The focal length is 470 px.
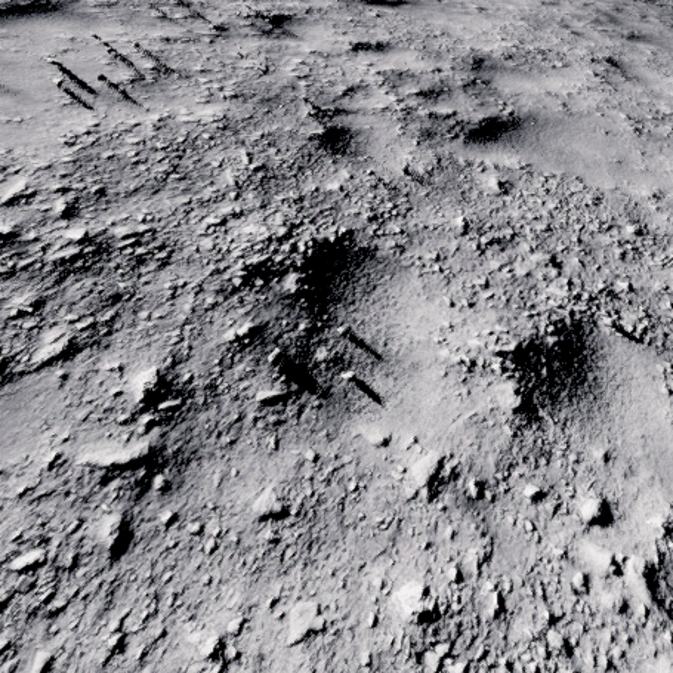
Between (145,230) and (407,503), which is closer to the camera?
(407,503)

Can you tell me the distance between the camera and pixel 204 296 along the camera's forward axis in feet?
6.34

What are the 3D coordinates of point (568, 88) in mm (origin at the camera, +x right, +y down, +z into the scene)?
(2369, -2540, 4492)

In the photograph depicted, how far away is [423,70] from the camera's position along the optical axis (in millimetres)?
4286

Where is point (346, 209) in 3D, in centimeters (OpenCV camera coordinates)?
(6, -68, 247)

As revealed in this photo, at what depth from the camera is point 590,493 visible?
151 centimetres

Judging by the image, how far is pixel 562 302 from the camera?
2.15 meters

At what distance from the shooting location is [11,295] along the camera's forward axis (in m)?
1.82

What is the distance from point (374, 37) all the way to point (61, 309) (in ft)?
15.0

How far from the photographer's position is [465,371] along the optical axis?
1802 millimetres

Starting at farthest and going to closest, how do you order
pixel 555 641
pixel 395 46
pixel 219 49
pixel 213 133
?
1. pixel 395 46
2. pixel 219 49
3. pixel 213 133
4. pixel 555 641

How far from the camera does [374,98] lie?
11.8 ft

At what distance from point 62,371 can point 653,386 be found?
2185mm

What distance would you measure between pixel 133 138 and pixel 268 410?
195cm

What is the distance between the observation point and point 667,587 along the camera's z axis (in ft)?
4.38

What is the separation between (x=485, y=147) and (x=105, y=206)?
247 centimetres

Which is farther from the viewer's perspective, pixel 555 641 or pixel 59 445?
pixel 59 445

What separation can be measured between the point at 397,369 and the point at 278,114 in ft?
7.26

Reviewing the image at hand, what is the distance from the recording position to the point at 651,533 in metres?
1.44

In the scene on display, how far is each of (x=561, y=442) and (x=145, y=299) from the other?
1.62m

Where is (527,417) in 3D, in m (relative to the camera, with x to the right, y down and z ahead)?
(0.69, 0.29, 1.69)

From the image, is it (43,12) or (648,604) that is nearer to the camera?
(648,604)

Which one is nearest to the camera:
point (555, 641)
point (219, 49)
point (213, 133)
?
point (555, 641)
